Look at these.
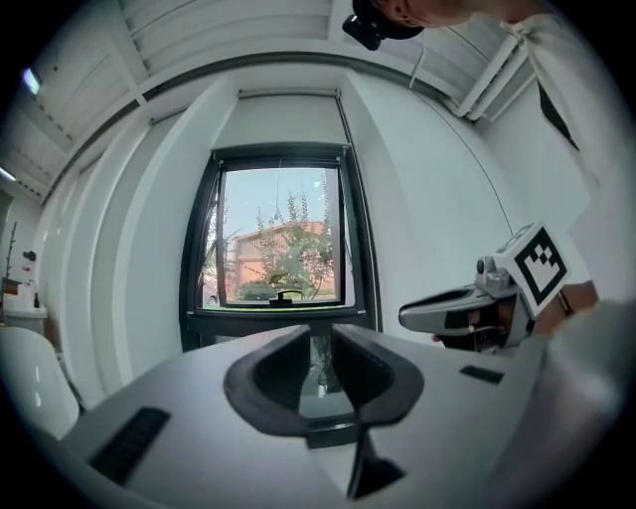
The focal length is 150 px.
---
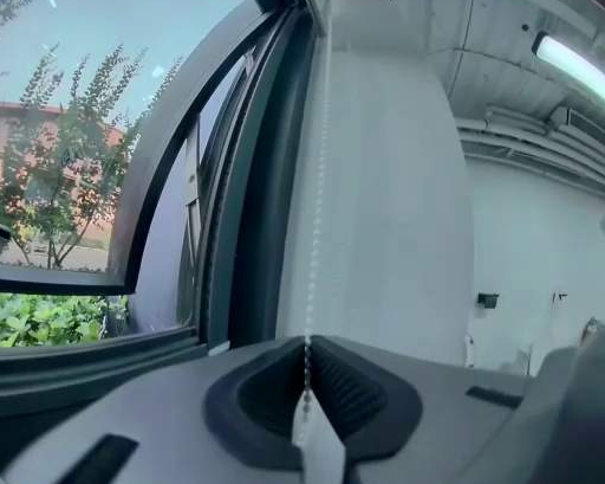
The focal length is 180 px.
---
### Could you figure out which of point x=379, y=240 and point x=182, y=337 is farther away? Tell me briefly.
Point x=379, y=240.

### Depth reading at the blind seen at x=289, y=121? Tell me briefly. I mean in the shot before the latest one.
Approximately 682 millimetres.

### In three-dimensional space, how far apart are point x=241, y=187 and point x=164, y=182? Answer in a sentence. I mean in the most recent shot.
I get 198 millimetres.

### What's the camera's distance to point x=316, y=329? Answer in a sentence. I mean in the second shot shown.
I'd say 205 millimetres.

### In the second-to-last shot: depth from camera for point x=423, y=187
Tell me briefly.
Roughly 395 millimetres from the viewpoint.

